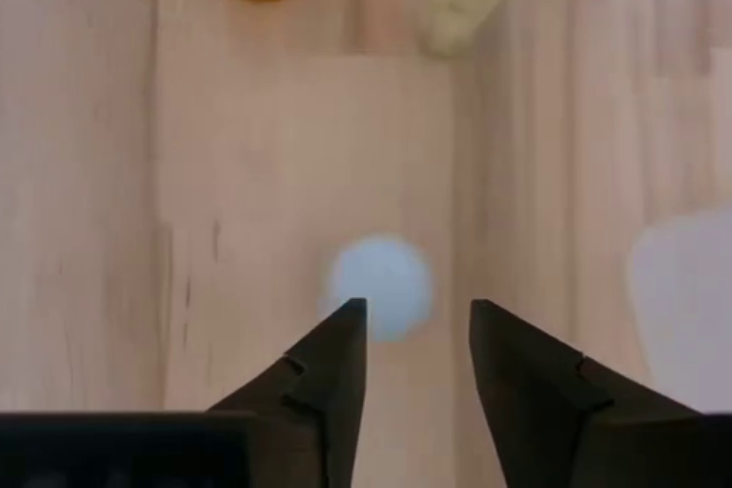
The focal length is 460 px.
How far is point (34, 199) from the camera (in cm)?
16.4
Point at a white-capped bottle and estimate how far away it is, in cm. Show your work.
Location: (380, 286)
Endpoints: (332, 264), (432, 309)
Apparent size = sqrt((432 - 332)^2 + (309 - 264)^2) = 110 px
Actual size ≈ 4.3 cm
Depth = focal length * actual size / apparent size = 460 * 4.3 / 110 = 18.0 cm
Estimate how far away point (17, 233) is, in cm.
16.3
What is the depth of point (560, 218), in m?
0.19
